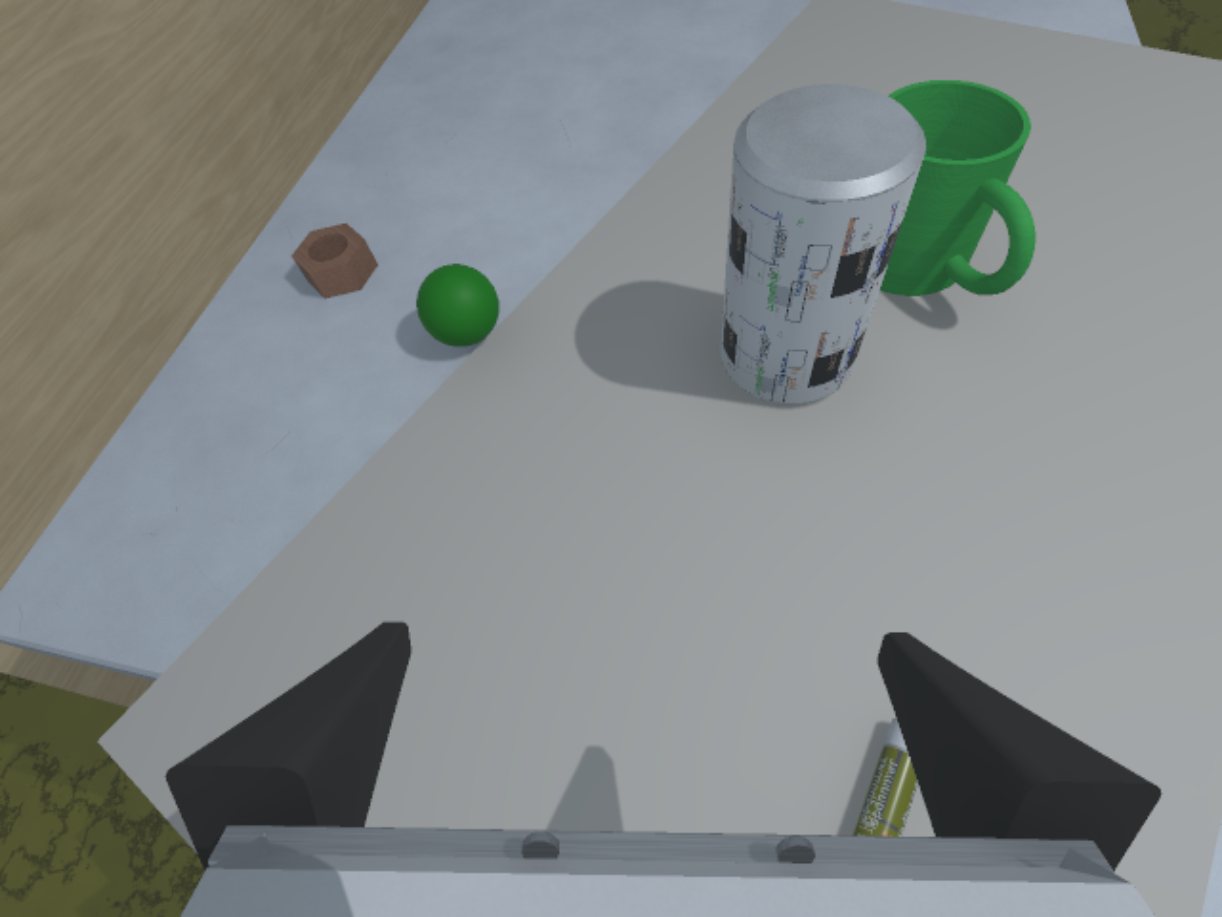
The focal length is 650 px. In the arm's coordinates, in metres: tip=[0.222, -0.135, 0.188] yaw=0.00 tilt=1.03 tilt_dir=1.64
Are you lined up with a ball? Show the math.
Ball: pixel (457, 304)
Spot straight below the gripper: (664, 738)
Offset right in the picture ≈ -0.096 m
Offset up in the picture ≈ 0.196 m
Picture right, in the arm's axes = (cos(yaw), sin(yaw)) = (cos(0.00), sin(0.00)) = (1.000, 0.000)
Picture up, in the arm's axes = (-sin(yaw), cos(yaw)) = (0.000, 1.000)
Move = offset right · picture right + offset up · picture up = -0.096 · (1.000, 0.000) + 0.196 · (0.000, 1.000) = (-0.096, 0.196) m
Goal = tip + move = (0.222, -0.135) + (-0.096, 0.196) = (0.126, 0.061) m
Distance to move = √((-0.096)² + 0.196²) = 0.218 m
Lined up (within 0.02 m)? 0.218 ≥ 0.02, so no
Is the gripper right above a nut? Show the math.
Nut: pixel (340, 270)
Spot straight below the gripper: (664, 738)
Offset right in the picture ≈ -0.180 m
Offset up in the picture ≈ 0.252 m
Picture right, in the arm's axes = (cos(yaw), sin(yaw)) = (cos(0.00), sin(0.00)) = (1.000, 0.000)
Picture up, in the arm's axes = (-sin(yaw), cos(yaw)) = (0.000, 1.000)
Move = offset right · picture right + offset up · picture up = -0.180 · (1.000, 0.000) + 0.252 · (0.000, 1.000) = (-0.180, 0.252) m
Goal = tip + move = (0.222, -0.135) + (-0.180, 0.252) = (0.042, 0.117) m
Distance to move = √((-0.180)² + 0.252²) = 0.310 m
Lined up (within 0.02 m)? 0.310 ≥ 0.02, so no
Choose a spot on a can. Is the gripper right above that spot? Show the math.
Can: pixel (812, 234)
Spot straight below the gripper: (664, 738)
Offset right in the picture ≈ 0.060 m
Offset up in the picture ≈ 0.149 m
Picture right, in the arm's axes = (cos(yaw), sin(yaw)) = (cos(0.00), sin(0.00)) = (1.000, 0.000)
Picture up, in the arm's axes = (-sin(yaw), cos(yaw)) = (0.000, 1.000)
Move = offset right · picture right + offset up · picture up = 0.060 · (1.000, 0.000) + 0.149 · (0.000, 1.000) = (0.060, 0.149) m
Goal = tip + move = (0.222, -0.135) + (0.060, 0.149) = (0.282, 0.014) m
Distance to move = √(0.060² + 0.149²) = 0.161 m
Lined up (within 0.02 m)? 0.161 ≥ 0.02, so no
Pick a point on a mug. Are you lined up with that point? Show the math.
Mug: pixel (961, 190)
Spot straight below the gripper: (664, 738)
Offset right in the picture ≈ 0.141 m
Offset up in the picture ≈ 0.217 m
Picture right, in the arm's axes = (cos(yaw), sin(yaw)) = (cos(0.00), sin(0.00)) = (1.000, 0.000)
Picture up, in the arm's axes = (-sin(yaw), cos(yaw)) = (0.000, 1.000)
Move = offset right · picture right + offset up · picture up = 0.141 · (1.000, 0.000) + 0.217 · (0.000, 1.000) = (0.141, 0.217) m
Goal = tip + move = (0.222, -0.135) + (0.141, 0.217) = (0.363, 0.082) m
Distance to move = √(0.141² + 0.217²) = 0.259 m
Lined up (within 0.02 m)? 0.259 ≥ 0.02, so no
